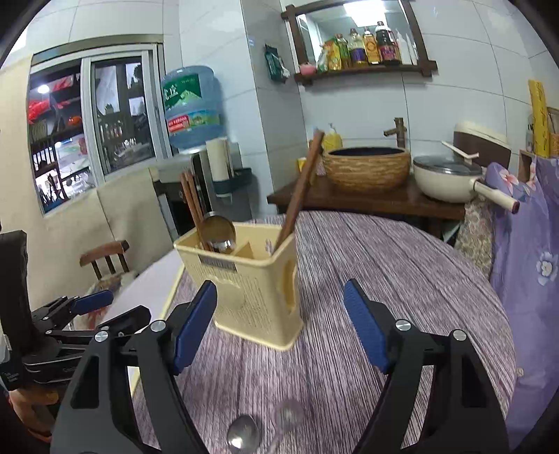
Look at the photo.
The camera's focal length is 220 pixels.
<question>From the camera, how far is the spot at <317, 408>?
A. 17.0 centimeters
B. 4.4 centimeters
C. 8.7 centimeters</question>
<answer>A</answer>
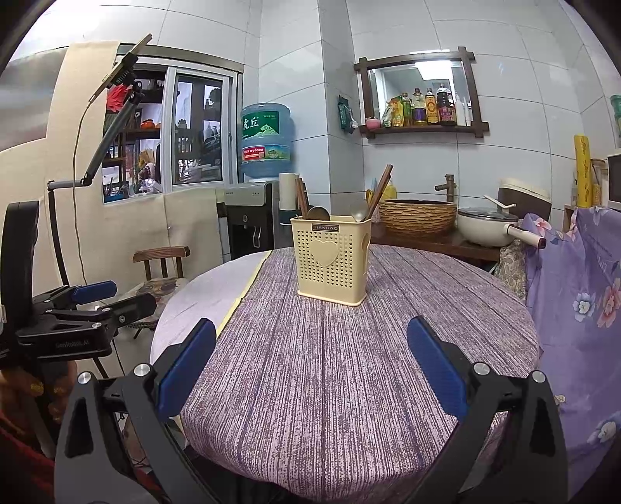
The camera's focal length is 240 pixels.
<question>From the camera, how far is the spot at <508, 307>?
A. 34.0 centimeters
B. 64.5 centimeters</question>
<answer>A</answer>
